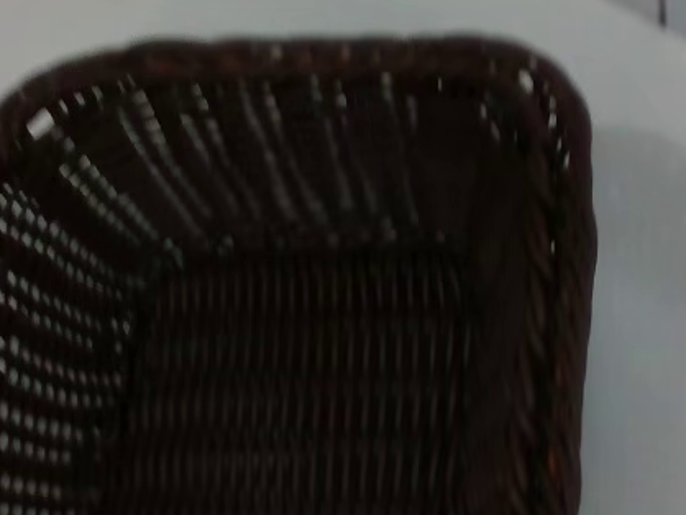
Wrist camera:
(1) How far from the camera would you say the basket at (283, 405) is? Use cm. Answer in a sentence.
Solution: The estimated depth of the basket at (283, 405) from the camera is 40.1 centimeters.
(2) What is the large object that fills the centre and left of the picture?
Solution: A dark brown woven basket
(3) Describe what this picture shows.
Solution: A blurry view looking down into an empty dark brown woven basket with a braided rim, resting on a pale surface.
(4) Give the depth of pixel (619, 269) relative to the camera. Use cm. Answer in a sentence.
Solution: Along the camera's viewing axis, pixel (619, 269) is 38.7 centimeters out.
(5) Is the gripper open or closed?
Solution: The gripper can't be seen in this photo, so there's no telling.
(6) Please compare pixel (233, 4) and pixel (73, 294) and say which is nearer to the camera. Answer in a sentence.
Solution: For pixel (233, 4) versus pixel (73, 294), closer to the camera is pixel (73, 294).
